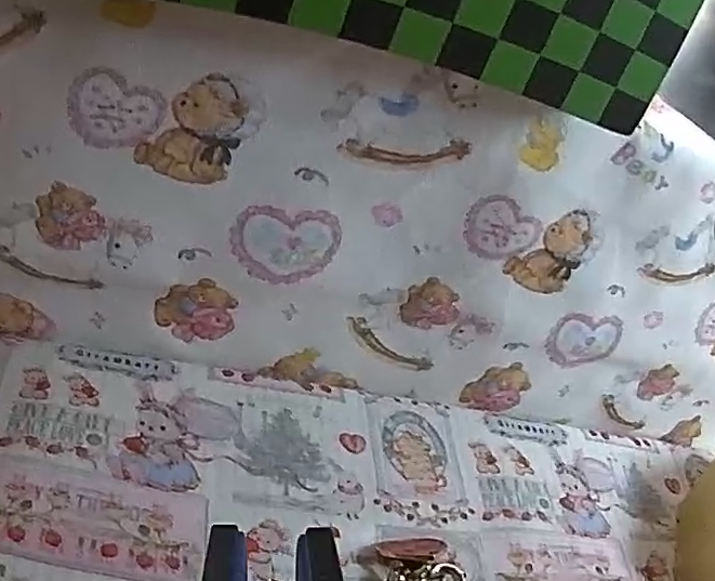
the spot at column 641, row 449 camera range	30.8 cm.
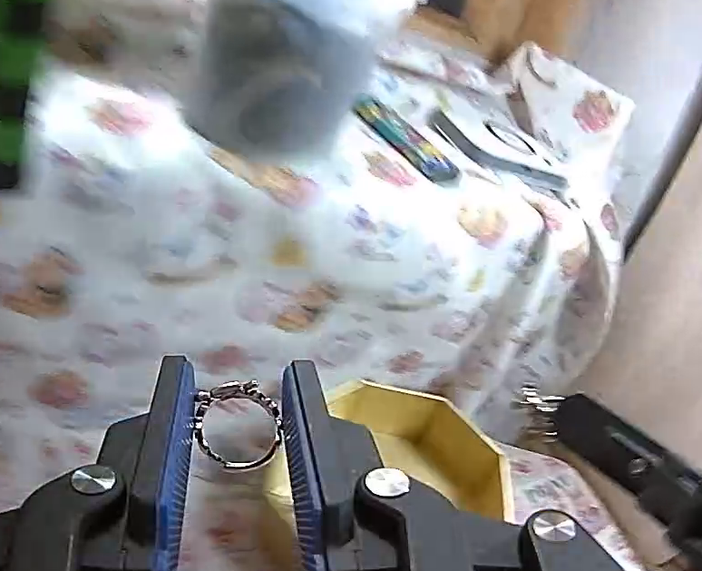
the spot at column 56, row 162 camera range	17.2 cm.
